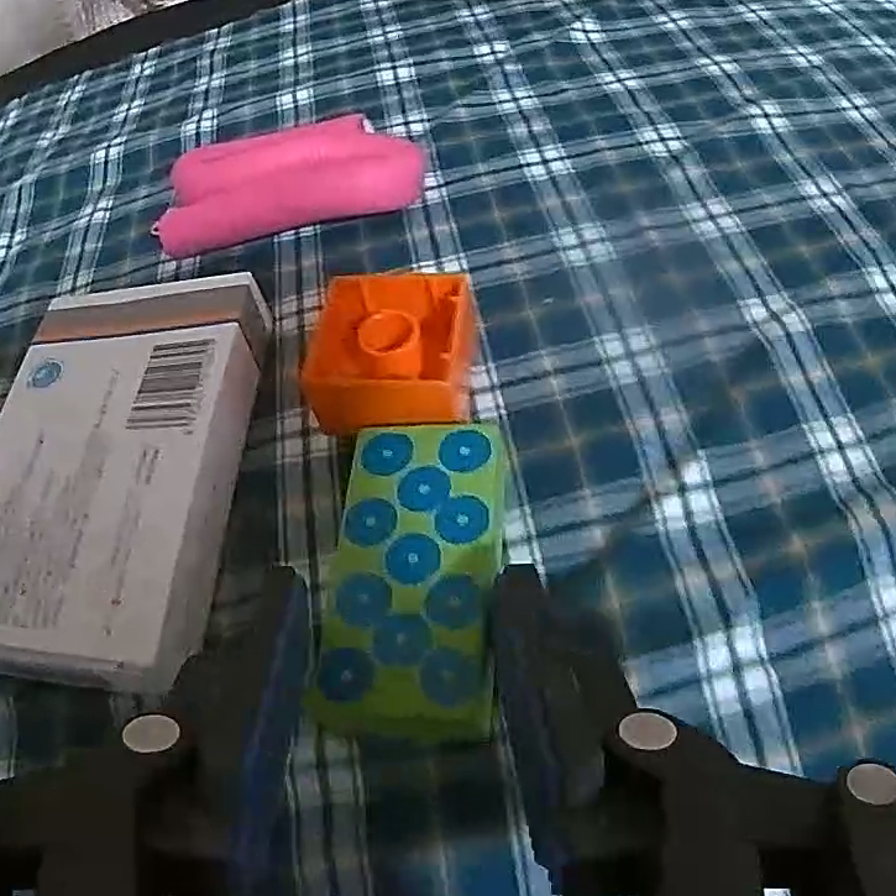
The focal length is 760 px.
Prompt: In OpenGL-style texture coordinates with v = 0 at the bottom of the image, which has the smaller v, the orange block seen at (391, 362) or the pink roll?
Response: the orange block

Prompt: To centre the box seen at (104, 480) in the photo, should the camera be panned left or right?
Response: left

